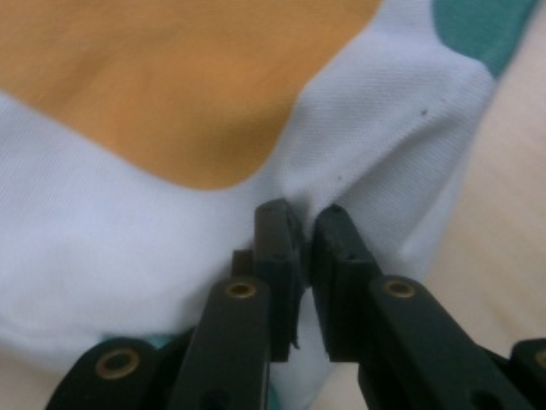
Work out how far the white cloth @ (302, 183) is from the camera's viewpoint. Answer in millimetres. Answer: 124 millimetres.
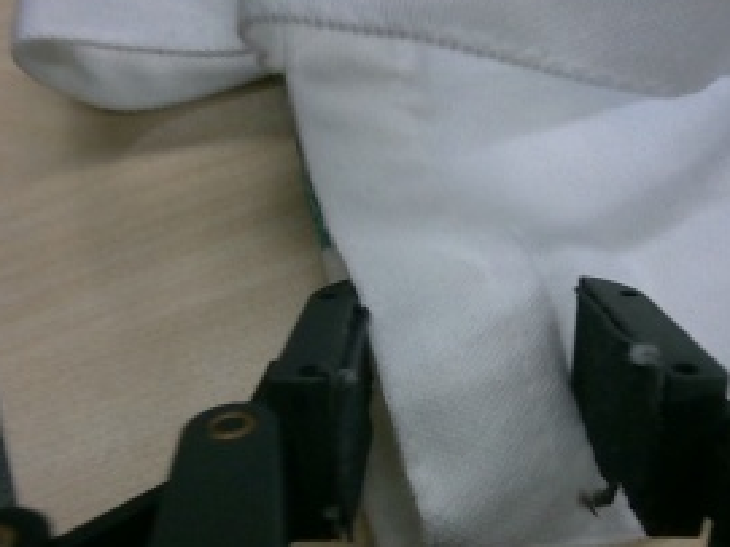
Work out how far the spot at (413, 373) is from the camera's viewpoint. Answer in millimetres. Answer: 90 millimetres.
